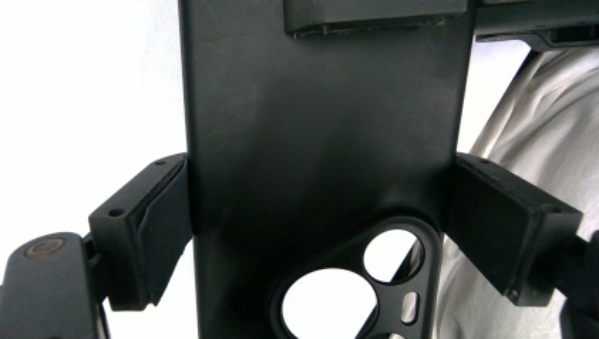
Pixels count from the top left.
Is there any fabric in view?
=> Yes, on the right side.
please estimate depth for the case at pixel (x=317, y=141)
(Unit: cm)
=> The depth is 7.9 centimeters.
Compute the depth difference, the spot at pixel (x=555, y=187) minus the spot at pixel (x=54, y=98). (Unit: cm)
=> Depth difference is 9.4 centimeters.
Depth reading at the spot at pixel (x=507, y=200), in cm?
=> The spot at pixel (x=507, y=200) sits about 6.8 centimeters away.
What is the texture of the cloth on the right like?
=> It is wrinkled, with soft folds running through it.
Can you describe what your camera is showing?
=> A black phone case with camera cutouts is between the black jaws of my gripper, above a white surface with wrinkled pale fabric on the right.
